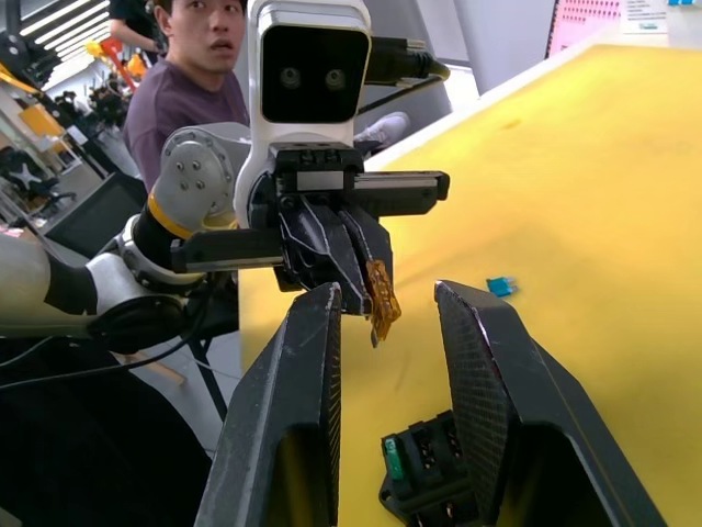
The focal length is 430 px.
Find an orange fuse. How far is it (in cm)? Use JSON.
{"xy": [382, 303], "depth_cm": 10.5}
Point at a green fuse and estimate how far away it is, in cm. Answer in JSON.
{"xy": [393, 459], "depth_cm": 20.1}
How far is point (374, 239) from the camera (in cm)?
12.7
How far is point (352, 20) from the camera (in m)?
0.155
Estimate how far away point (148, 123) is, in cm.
85.5
